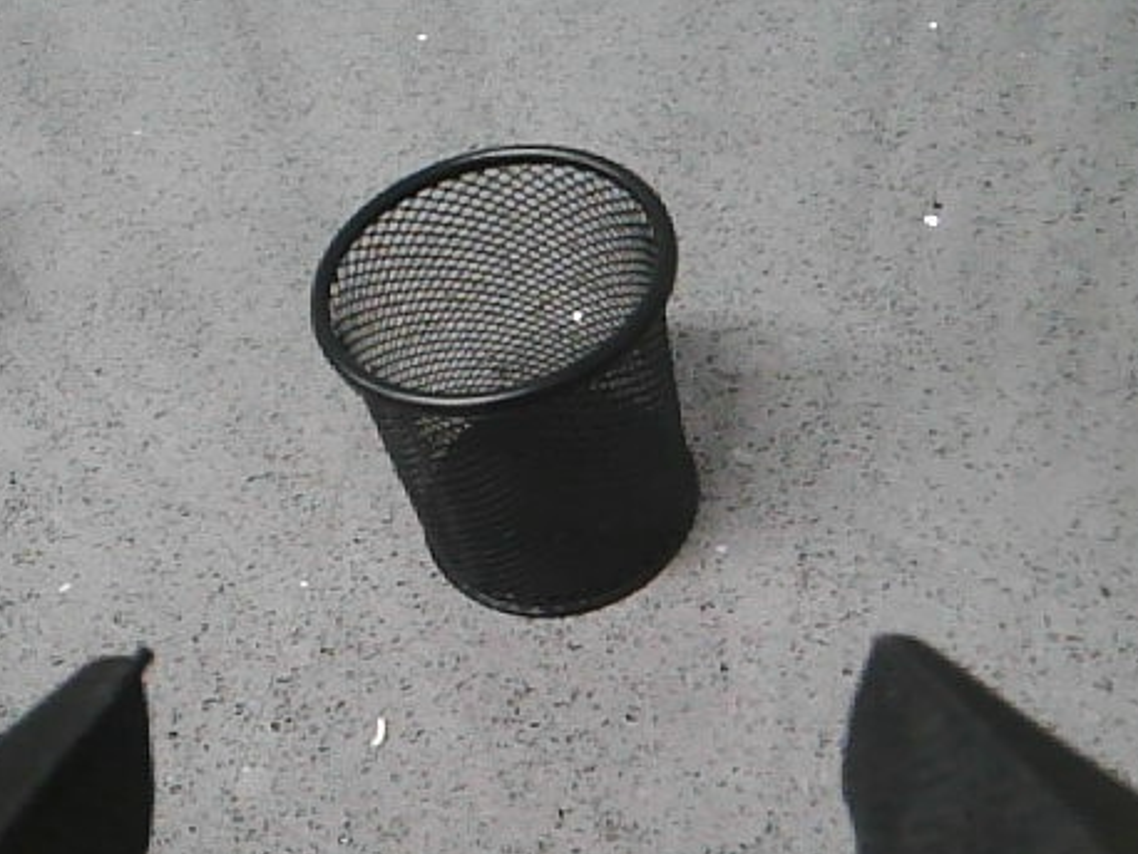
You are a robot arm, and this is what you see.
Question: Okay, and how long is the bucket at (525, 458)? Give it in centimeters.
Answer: 12.6 cm

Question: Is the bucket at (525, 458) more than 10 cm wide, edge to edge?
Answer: nope

